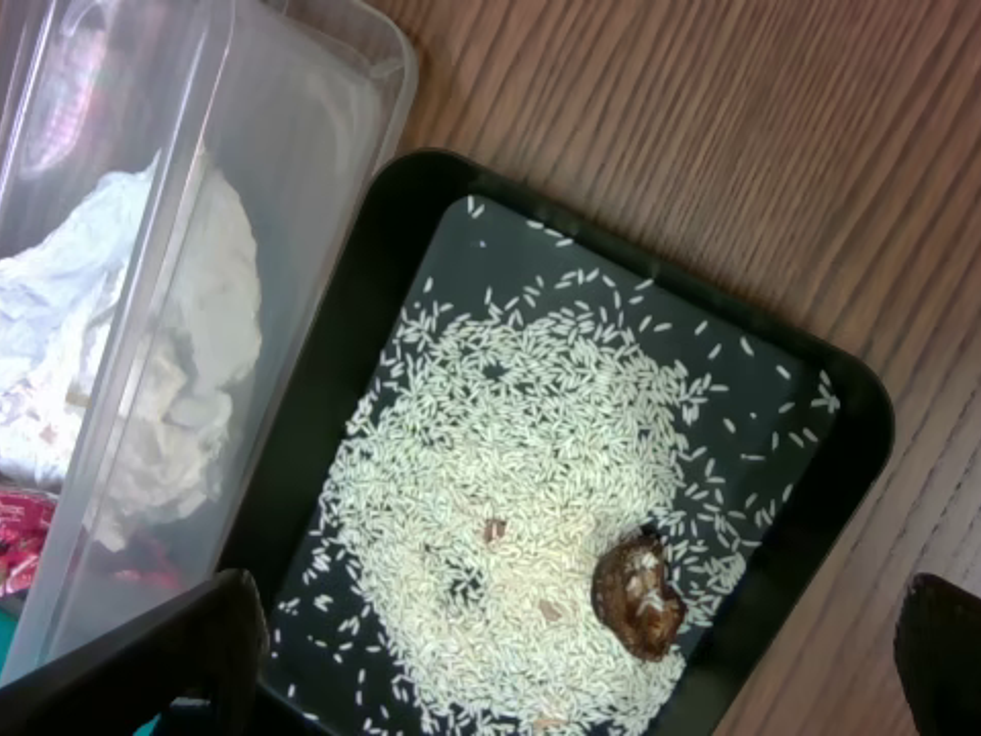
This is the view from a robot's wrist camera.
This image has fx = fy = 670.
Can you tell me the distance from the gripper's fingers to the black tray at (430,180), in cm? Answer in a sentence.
From the end effector fingertips to the black tray it is 18.4 cm.
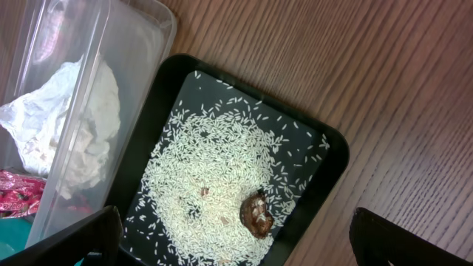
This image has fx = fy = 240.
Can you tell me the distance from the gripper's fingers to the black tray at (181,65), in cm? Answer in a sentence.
From the end effector fingertips to the black tray it is 18.4 cm.
